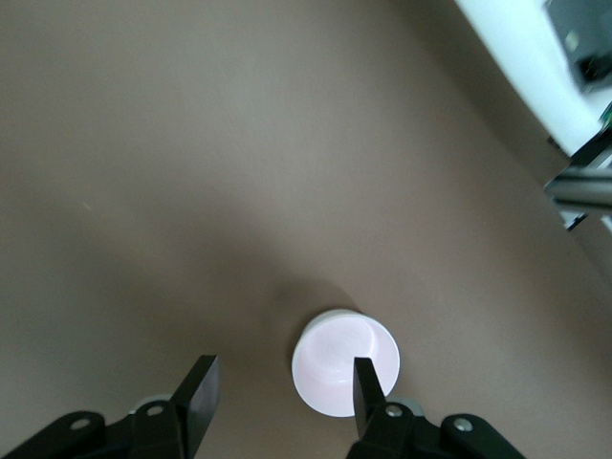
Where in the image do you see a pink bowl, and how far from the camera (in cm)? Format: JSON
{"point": [344, 361], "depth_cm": 44.0}

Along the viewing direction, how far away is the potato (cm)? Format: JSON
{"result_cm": null}

